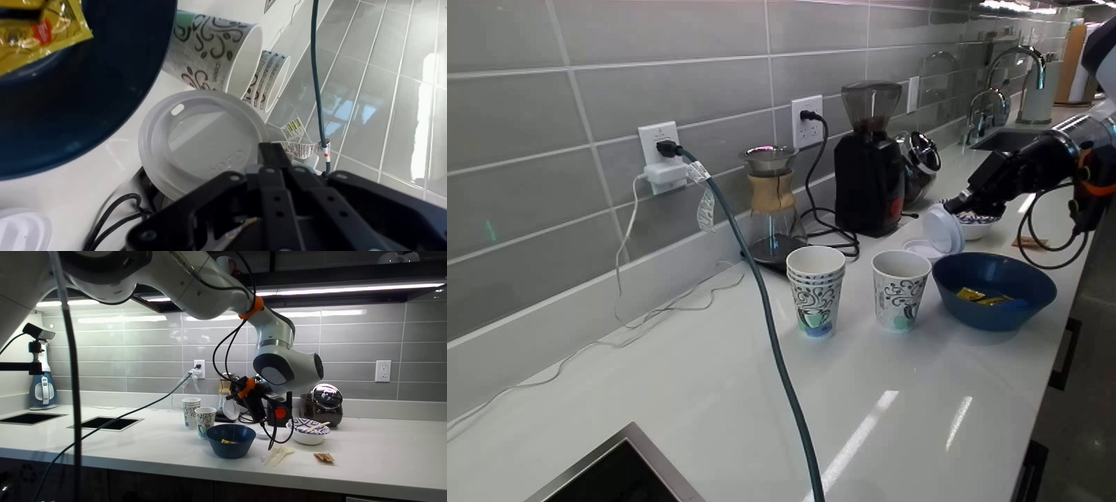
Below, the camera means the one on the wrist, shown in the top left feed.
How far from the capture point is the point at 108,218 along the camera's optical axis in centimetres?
36.5

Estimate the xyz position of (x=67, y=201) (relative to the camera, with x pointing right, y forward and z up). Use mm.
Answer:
(-170, 275, -80)

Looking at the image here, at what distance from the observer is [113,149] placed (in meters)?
0.307

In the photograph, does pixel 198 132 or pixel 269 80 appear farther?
pixel 269 80

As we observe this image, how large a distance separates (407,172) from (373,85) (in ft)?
0.956

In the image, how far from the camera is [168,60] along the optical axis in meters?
0.246

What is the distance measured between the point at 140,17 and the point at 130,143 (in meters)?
0.184

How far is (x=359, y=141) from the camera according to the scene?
0.677m

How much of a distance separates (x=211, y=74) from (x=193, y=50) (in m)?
0.028

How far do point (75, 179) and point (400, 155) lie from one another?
0.724 meters

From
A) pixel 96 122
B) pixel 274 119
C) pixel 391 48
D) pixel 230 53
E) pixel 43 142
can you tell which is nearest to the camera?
pixel 43 142

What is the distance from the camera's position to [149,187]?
401 millimetres

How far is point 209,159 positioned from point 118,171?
0.209 meters

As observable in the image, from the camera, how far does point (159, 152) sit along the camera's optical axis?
0.176m

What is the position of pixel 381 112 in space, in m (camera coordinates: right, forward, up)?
(0.451, 0.738, 0.040)

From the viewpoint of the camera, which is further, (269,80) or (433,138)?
(433,138)

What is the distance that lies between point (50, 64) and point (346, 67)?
2.780ft

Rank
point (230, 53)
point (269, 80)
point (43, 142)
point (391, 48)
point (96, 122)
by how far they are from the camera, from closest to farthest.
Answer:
point (43, 142)
point (96, 122)
point (230, 53)
point (269, 80)
point (391, 48)

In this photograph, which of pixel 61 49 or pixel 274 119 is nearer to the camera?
pixel 61 49

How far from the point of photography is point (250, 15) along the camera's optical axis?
0.525 metres

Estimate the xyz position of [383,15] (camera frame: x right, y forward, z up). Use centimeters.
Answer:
(63.4, 102.7, 44.9)

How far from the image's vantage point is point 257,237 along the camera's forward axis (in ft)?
0.282

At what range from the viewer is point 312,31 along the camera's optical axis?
42.1 cm
